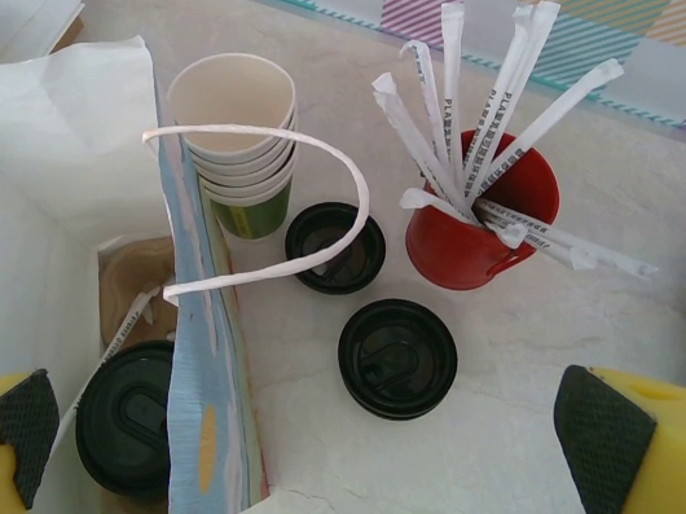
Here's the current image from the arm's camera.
Input: how far left right up down to get on the open paper bag at (199, 411)
(Unit: millimetres)
Output: left 36 / down 70
Input: how should the end effector move to reach the takeout coffee at (128, 417), relative to itself
(Unit: millimetres)
Output: left 102 / down 173 / forward 145
Input: What is the fingertip distance to the brown pulp tray at (135, 275) (millimetres)?
Output: 378
Input: Along the approach direction, how far is the open paper bag at (199, 411) past the fingertips (millimetres)?
Output: 59
